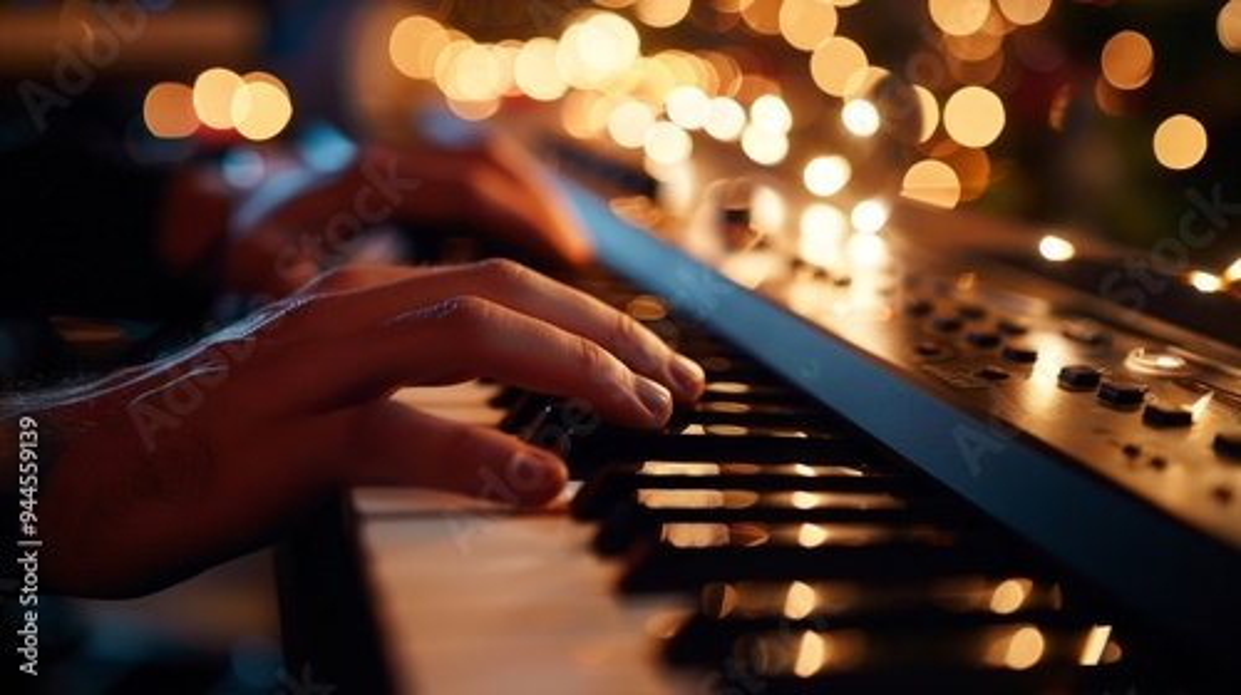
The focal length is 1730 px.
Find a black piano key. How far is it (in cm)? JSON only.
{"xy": [805, 554], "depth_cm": 38.4}
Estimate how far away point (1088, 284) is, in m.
0.517
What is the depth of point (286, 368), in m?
0.447
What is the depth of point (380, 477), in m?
0.439
